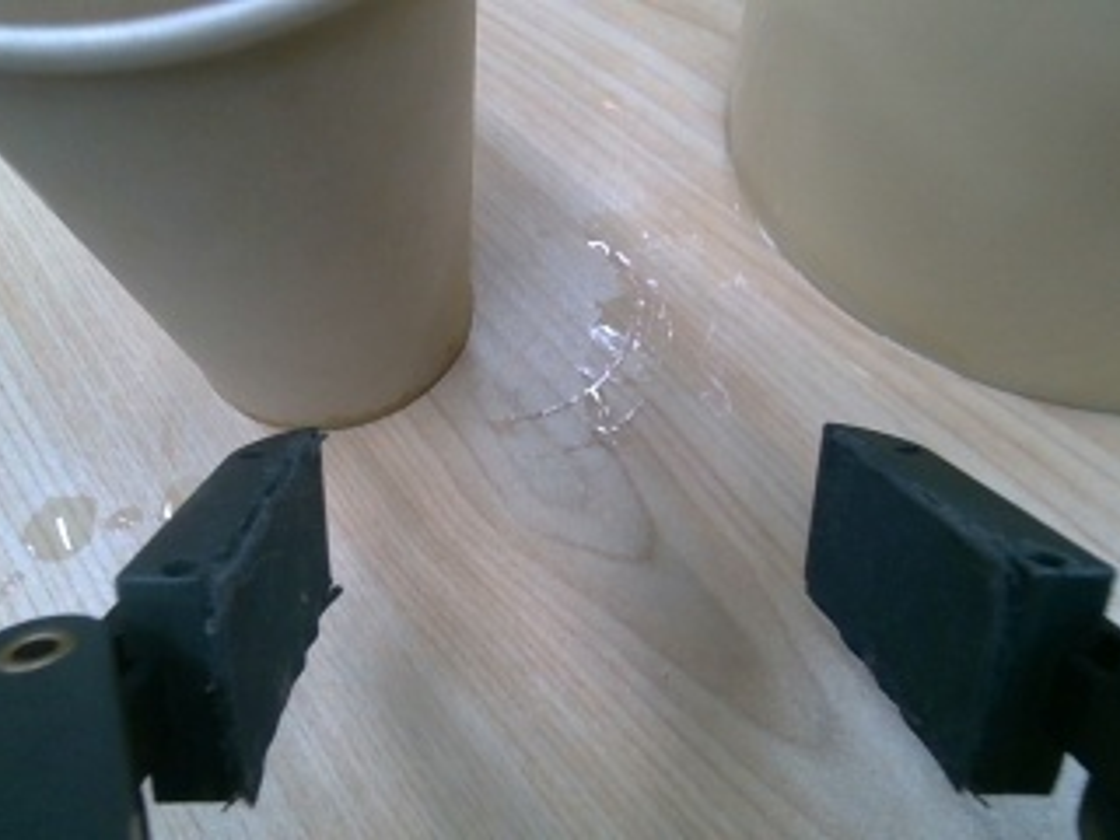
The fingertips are 0.017m off the table.
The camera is 0.118m above the table.
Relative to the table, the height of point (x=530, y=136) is 0.000m.
